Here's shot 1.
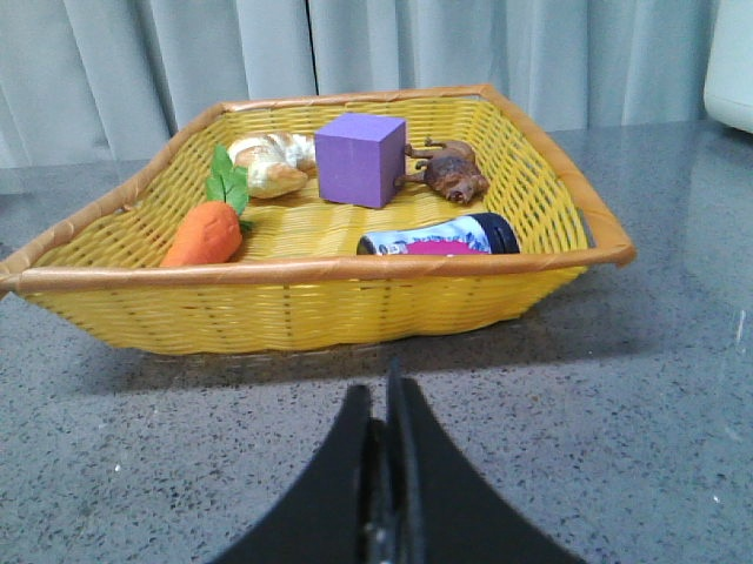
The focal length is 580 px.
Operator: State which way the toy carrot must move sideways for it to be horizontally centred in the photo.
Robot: right
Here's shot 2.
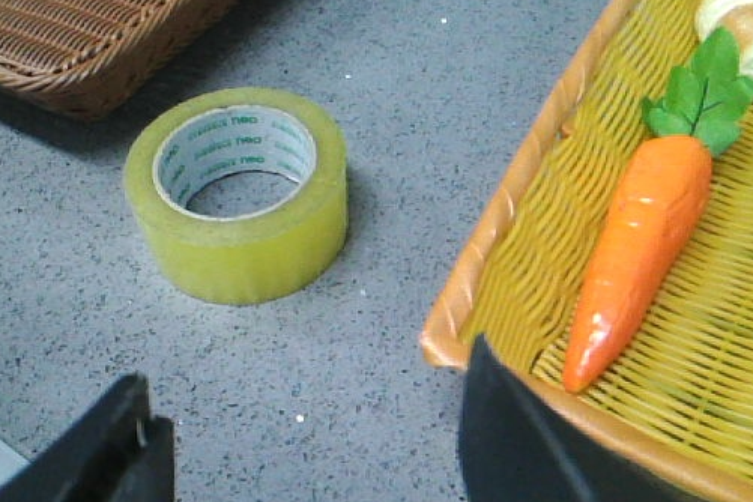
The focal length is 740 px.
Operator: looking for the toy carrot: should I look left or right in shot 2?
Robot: right
